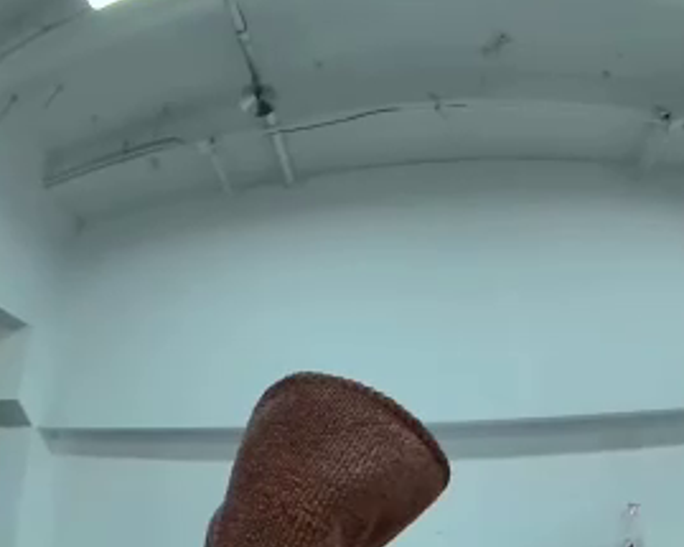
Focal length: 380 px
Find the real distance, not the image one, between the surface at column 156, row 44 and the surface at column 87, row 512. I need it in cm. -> approx. 255.6 cm
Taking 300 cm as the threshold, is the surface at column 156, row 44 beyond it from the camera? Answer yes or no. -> no
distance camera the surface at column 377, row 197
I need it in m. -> approx. 2.280 m
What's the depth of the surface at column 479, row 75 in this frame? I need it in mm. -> approx. 2143 mm
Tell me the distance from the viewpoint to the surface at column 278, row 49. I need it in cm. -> approx. 201.5 cm
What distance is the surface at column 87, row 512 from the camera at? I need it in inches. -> approx. 58.4 in
